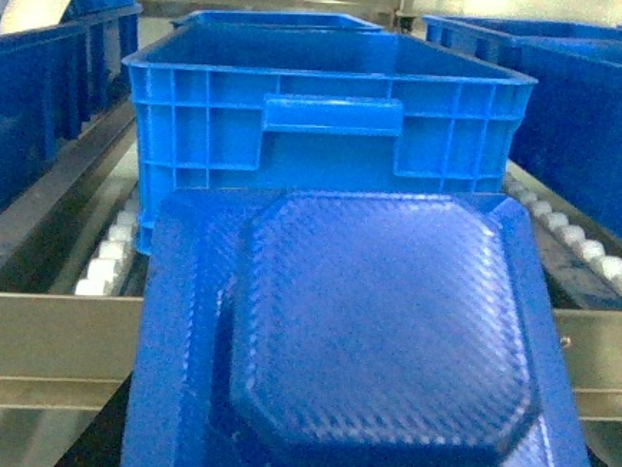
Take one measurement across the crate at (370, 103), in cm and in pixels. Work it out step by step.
Real size: about 30.1 cm
Edges: (139, 143), (526, 77)
Apparent size = sqrt((526 - 139)^2 + (143 - 77)^2) = 393 px
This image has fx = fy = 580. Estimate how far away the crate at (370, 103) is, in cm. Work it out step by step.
Depth = focal length * real size / apparent size = 580 * 30.1 / 393 = 44.4 cm
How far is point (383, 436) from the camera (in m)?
0.062
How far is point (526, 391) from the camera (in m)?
0.063
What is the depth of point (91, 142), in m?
0.747
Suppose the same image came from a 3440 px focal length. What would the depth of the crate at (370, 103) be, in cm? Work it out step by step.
Depth = focal length * real size / apparent size = 3440 * 30.1 / 393 = 263.5 cm
